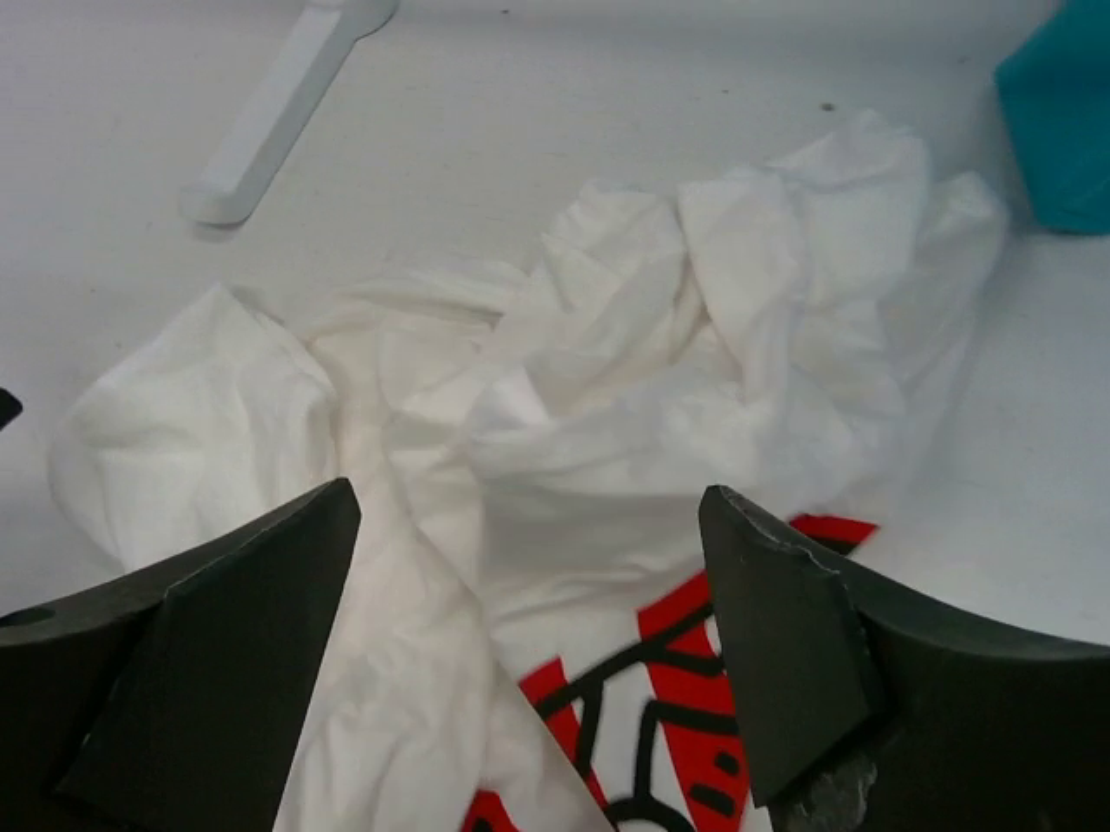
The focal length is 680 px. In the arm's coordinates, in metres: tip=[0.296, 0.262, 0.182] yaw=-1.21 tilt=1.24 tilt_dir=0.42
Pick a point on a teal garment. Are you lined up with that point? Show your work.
Teal garment: at (1053, 82)
Going straight down, the gripper lands at: (608, 589)
Error right in the image ≈ 0.202 m
Error up in the image ≈ 0.204 m
Image right, in the arm's axes = (cos(yaw), sin(yaw)) = (cos(-1.21), sin(-1.21)) = (0.353, -0.936)
Image up, in the arm's axes = (-sin(yaw), cos(yaw)) = (0.936, 0.353)
Move = error right * image right + error up * image up = 0.202 * (0.353, -0.936) + 0.204 * (0.936, 0.353) = (0.262, -0.117) m
New position = tip + move = (0.296, 0.262) + (0.262, -0.117) = (0.558, 0.145) m
Length of the move = sqrt(0.262^2 + (-0.117)^2) = 0.287 m
Lined up (within 0.02 m)? 0.287 >= 0.02, so no
